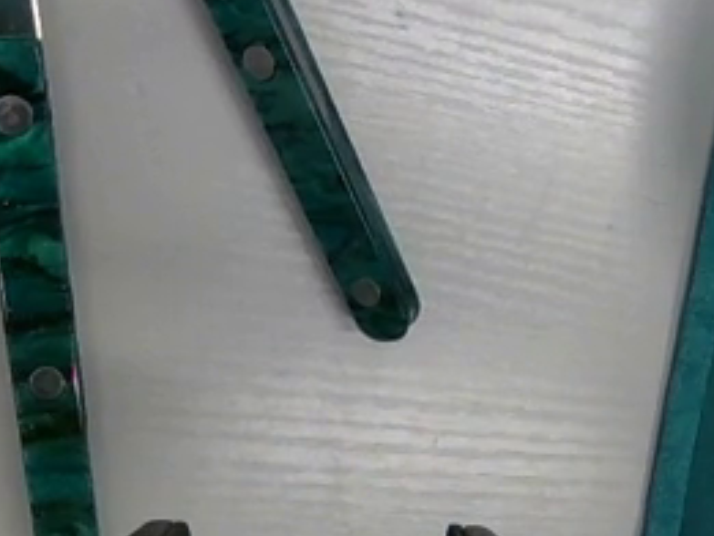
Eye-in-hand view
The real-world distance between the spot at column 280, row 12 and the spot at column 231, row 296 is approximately 0.052 m.
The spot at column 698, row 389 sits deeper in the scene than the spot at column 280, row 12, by 0.053 m.
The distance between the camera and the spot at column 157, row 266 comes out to 0.201 m.
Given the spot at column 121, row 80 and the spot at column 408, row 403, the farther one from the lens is the spot at column 408, row 403.
